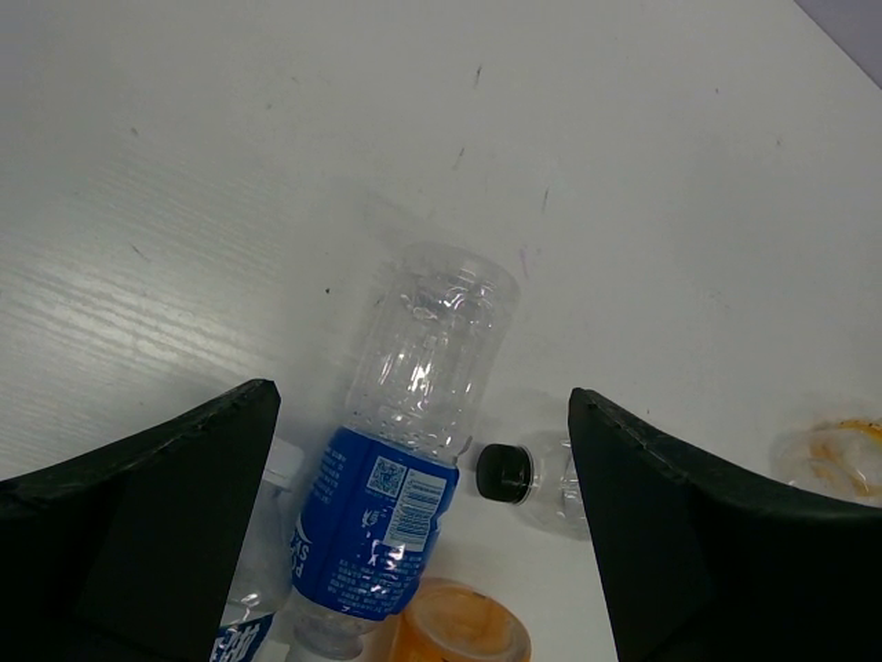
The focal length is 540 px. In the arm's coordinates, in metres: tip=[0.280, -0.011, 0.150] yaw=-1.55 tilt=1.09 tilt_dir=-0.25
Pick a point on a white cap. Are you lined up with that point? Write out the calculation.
White cap: at (285, 458)
Going straight down, the gripper lands at: (306, 402)
Gap right in the image ≈ -0.017 m
Gap up in the image ≈ -0.024 m
Image right, in the arm's axes = (cos(yaw), sin(yaw)) = (cos(-1.55), sin(-1.55)) = (0.021, -1.000)
Image up, in the arm's axes = (-sin(yaw), cos(yaw)) = (1.000, 0.021)
Move = gap right × image right + gap up × image up = -0.017 × (0.021, -1.000) + (-0.024) × (1.000, 0.021) = (-0.024, 0.016) m
Target = tip + move = (0.280, -0.011) + (-0.024, 0.016) = (0.256, 0.005) m
Length of the move = √((-0.024)² + 0.016²) = 0.029 m
Lined up (within 0.02 m)? 0.029 ≥ 0.02, so no
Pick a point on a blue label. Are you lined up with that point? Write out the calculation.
Blue label: at (365, 531)
Going straight down, the gripper lands at: (306, 402)
Gap right in the image ≈ 0.013 m
Gap up in the image ≈ -0.053 m
Image right, in the arm's axes = (cos(yaw), sin(yaw)) = (cos(-1.55), sin(-1.55)) = (0.021, -1.000)
Image up, in the arm's axes = (-sin(yaw), cos(yaw)) = (1.000, 0.021)
Move = gap right × image right + gap up × image up = 0.013 × (0.021, -1.000) + (-0.053) × (1.000, 0.021) = (-0.053, -0.014) m
Target = tip + move = (0.280, -0.011) + (-0.053, -0.014) = (0.227, -0.025) m
Length of the move = √((-0.053)² + (-0.014)²) = 0.055 m
Lined up (within 0.02 m)? 0.055 ≥ 0.02, so no
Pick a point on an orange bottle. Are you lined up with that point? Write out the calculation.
Orange bottle: at (451, 624)
Going straight down, the gripper lands at: (306, 402)
Gap right in the image ≈ 0.063 m
Gap up in the image ≈ -0.103 m
Image right, in the arm's axes = (cos(yaw), sin(yaw)) = (cos(-1.55), sin(-1.55)) = (0.021, -1.000)
Image up, in the arm's axes = (-sin(yaw), cos(yaw)) = (1.000, 0.021)
Move = gap right × image right + gap up × image up = 0.063 × (0.021, -1.000) + (-0.103) × (1.000, 0.021) = (-0.102, -0.065) m
Target = tip + move = (0.280, -0.011) + (-0.102, -0.065) = (0.178, -0.076) m
Length of the move = √((-0.102)² + (-0.065)²) = 0.121 m
Lined up (within 0.02 m)? 0.121 ≥ 0.02, so no
